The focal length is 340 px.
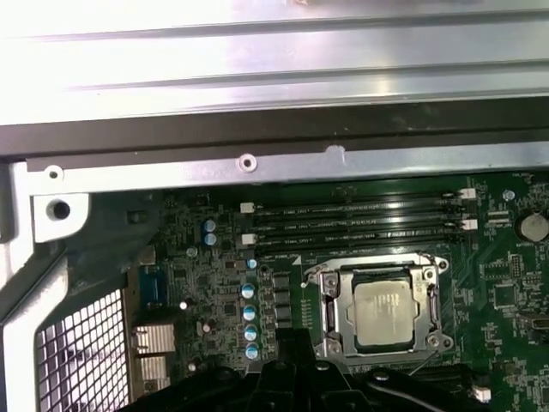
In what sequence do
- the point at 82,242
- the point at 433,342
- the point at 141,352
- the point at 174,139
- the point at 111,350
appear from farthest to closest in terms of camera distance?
the point at 433,342
the point at 141,352
the point at 111,350
the point at 82,242
the point at 174,139

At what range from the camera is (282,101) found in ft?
0.869

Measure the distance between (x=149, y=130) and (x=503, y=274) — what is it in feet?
0.854

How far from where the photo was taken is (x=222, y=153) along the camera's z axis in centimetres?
8.8

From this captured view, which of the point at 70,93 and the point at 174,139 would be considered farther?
the point at 70,93

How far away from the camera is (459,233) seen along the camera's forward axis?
0.231 meters

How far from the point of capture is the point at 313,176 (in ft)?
0.291

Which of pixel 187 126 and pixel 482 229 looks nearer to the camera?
pixel 187 126

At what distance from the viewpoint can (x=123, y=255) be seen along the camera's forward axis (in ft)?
0.510

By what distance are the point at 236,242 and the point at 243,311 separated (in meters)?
0.046

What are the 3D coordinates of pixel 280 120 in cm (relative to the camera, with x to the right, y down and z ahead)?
(0.2, -2.3, 8.7)

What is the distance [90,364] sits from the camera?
0.158 meters

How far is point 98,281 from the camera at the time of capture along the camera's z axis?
0.482ft

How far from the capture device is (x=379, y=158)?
0.089 m

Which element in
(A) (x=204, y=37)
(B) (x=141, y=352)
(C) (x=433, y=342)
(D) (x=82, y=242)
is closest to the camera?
(D) (x=82, y=242)

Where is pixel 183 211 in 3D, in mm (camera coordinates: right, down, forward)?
(-62, 1, 235)

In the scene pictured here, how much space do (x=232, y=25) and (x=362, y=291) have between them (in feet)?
0.718

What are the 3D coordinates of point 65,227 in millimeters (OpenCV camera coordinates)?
(-54, 5, 89)

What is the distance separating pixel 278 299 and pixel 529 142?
0.574 feet

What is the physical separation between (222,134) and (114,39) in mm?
229

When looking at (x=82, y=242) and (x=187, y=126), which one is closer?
(x=187, y=126)

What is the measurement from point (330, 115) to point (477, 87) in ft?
0.813

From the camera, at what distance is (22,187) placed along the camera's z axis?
87mm
